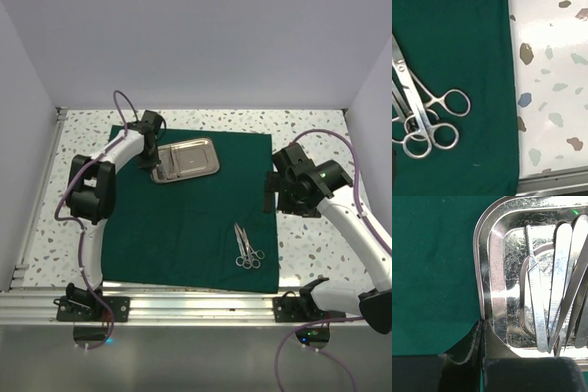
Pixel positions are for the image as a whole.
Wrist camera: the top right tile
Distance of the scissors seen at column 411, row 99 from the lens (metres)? 0.328 metres
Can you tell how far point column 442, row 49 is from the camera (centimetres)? 31.7 centimetres
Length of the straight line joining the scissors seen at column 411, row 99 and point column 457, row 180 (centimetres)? 10.1 centimetres
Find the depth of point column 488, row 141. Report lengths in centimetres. 35.3 centimetres
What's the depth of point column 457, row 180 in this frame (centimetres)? 37.0 centimetres
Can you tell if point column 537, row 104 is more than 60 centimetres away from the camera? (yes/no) No
